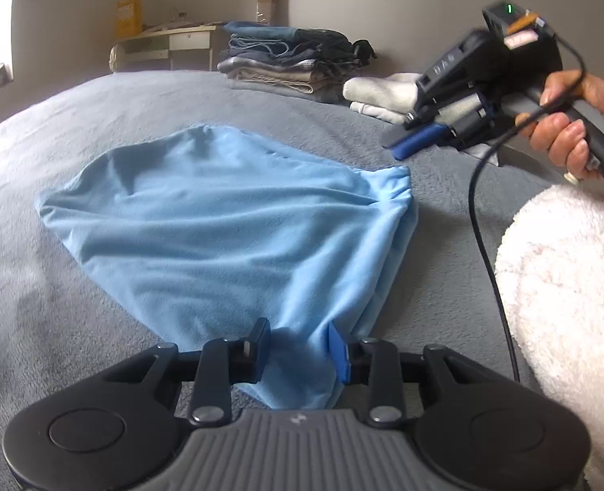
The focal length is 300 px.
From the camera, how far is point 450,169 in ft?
1.22

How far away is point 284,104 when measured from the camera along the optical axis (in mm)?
489

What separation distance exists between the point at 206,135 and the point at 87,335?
24.0cm

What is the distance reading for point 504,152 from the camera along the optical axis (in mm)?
504

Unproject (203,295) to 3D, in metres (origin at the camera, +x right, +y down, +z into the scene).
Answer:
(-0.053, 0.027, 0.155)

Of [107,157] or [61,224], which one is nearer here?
[61,224]

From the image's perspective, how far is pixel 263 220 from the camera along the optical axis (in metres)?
0.20

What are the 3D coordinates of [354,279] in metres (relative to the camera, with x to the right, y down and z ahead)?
(0.031, 0.020, 0.174)

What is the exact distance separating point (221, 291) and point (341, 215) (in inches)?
3.97

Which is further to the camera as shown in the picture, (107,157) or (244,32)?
(244,32)

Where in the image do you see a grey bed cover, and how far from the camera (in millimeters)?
[54,283], 156 millimeters

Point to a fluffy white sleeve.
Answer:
(565,295)

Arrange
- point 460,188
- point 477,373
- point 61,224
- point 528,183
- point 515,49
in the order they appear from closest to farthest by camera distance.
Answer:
point 477,373, point 515,49, point 61,224, point 460,188, point 528,183

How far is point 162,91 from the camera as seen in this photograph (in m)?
0.55

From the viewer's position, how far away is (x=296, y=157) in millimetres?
294

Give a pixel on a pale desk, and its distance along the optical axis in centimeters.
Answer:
(166, 47), 130.0 centimeters

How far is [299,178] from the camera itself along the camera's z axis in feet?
0.86

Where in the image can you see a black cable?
[475, 222]

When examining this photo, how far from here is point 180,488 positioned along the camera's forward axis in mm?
36

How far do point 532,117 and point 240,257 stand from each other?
234 mm

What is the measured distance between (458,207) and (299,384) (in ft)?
0.88

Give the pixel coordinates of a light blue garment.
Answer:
(231, 222)
